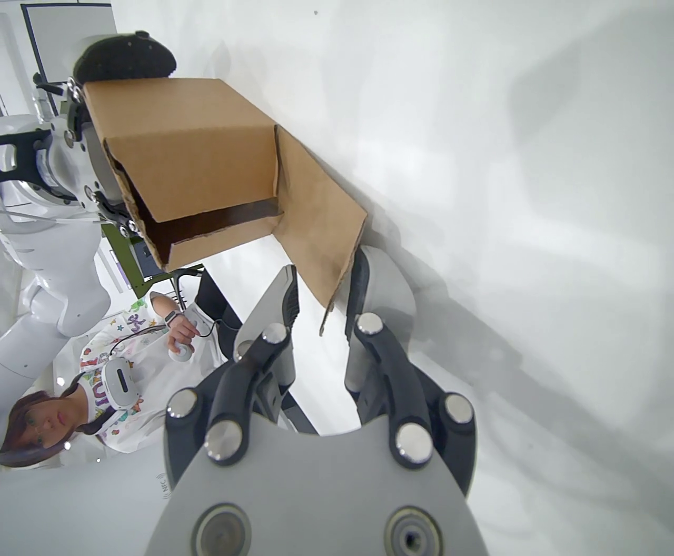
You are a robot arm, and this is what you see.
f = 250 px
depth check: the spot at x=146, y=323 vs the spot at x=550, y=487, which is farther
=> The spot at x=146, y=323.
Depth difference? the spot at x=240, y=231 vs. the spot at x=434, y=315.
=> Something like 62 millimeters.
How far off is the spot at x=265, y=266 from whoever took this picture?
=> I'd say 232 millimeters.
